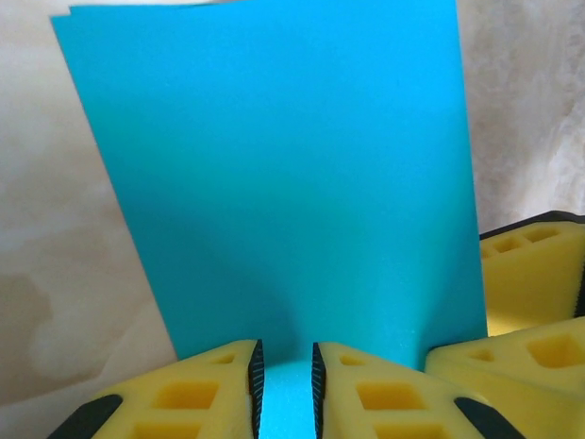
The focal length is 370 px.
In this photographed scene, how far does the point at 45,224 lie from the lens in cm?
6.2

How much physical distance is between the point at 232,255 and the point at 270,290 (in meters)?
0.013

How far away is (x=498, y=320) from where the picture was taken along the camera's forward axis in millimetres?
132

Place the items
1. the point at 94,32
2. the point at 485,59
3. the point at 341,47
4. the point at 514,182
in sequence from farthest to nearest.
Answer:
1. the point at 514,182
2. the point at 485,59
3. the point at 341,47
4. the point at 94,32

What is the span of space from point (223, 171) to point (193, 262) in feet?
0.066

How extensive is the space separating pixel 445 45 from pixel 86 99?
8.7cm

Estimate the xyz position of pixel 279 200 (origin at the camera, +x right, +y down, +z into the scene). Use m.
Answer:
(-0.003, -0.004, 0.084)

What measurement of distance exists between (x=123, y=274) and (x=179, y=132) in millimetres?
30

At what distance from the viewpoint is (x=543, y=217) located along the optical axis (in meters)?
0.142

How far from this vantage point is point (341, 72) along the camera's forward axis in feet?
0.281

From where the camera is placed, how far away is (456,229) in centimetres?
10.9

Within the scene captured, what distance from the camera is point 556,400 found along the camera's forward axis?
0.238ft

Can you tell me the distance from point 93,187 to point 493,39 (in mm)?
165

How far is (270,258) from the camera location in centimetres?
8.5

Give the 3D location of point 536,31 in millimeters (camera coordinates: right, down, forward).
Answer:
(119, -91, 182)

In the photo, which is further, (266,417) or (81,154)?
(266,417)

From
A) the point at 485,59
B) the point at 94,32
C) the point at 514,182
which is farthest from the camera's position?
the point at 514,182

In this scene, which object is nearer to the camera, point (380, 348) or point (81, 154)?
point (81, 154)

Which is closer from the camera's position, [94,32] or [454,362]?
[94,32]

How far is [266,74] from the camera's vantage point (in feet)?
0.256

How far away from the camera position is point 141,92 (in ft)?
0.224

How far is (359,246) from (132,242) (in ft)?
0.177

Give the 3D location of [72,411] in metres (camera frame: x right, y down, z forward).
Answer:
(-0.042, 0.037, 0.069)
